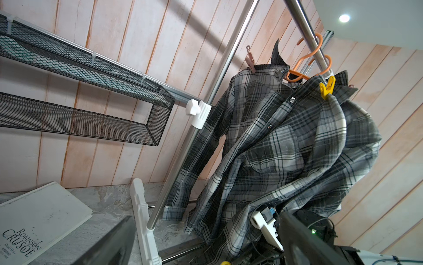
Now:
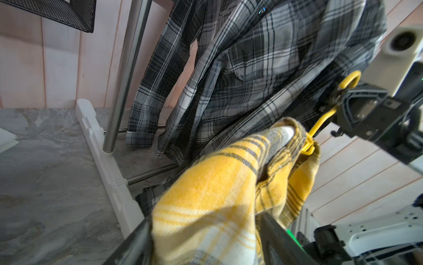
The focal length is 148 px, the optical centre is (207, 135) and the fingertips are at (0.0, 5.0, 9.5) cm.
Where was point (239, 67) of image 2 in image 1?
[255, 164]
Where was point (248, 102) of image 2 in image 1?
[265, 191]
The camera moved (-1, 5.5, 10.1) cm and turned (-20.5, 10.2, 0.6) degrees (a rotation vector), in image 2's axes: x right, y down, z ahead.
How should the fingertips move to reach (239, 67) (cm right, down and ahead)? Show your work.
Same point in image 1: (255, 164)
Lens distortion: small, but non-square pixels can throw off triangulation
Estimated depth ≈ 28.9 cm
Right of the camera ≈ 6.2 cm
Down from the camera ≈ -12.4 cm
Offset = (right, down, depth) − fingertips = (6.2, -12.4, 28.9) − (0.0, 5.0, 9.5) = (6.2, -17.4, 19.4) cm
Would closing now pinch that exact spot? no
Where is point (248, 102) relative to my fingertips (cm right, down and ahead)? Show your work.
Same point in image 1: (265, 191)
Lens distortion: small, but non-square pixels can throw off triangulation
Estimated depth ≈ 31.8 cm
Right of the camera ≈ 8.8 cm
Down from the camera ≈ -6.7 cm
Offset = (right, down, depth) − fingertips = (8.8, -6.7, 31.8) − (0.0, 5.0, 9.5) = (8.8, -11.7, 22.3) cm
Would closing now pinch that exact spot? no
